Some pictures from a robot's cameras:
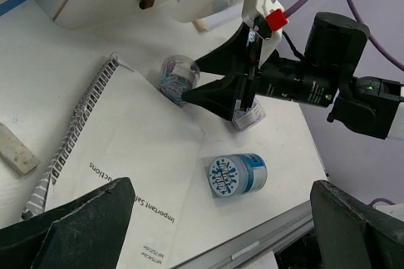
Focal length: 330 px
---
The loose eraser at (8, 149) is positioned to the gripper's left.
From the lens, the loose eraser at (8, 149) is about 12in away.
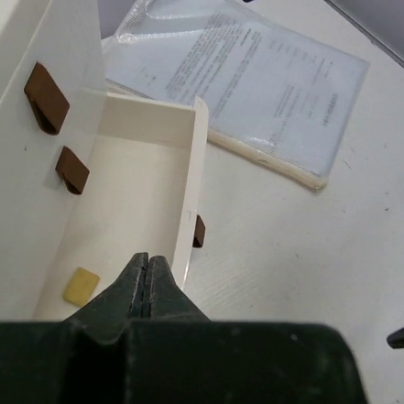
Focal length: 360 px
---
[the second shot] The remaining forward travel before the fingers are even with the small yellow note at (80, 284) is 3in.
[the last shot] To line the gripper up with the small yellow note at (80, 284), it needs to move 3in left.
